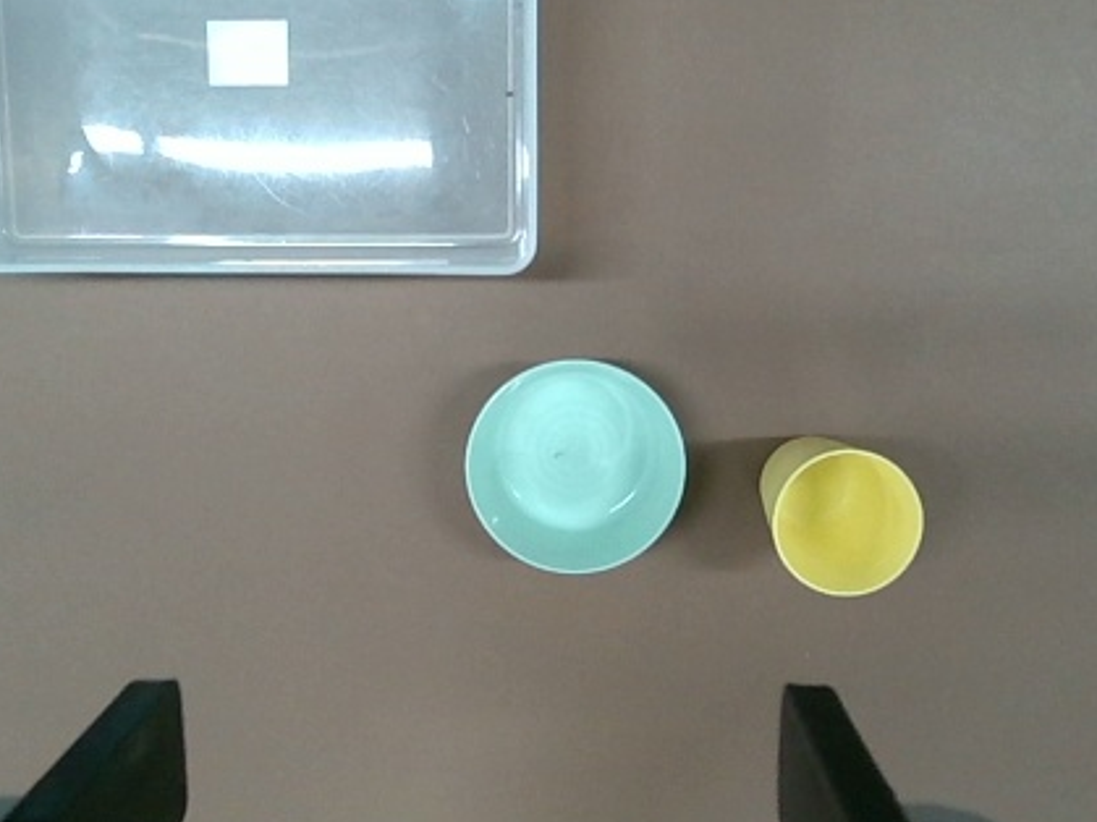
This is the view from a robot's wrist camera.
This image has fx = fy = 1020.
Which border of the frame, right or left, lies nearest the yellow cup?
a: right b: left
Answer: a
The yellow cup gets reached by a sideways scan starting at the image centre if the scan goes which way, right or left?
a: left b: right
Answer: b
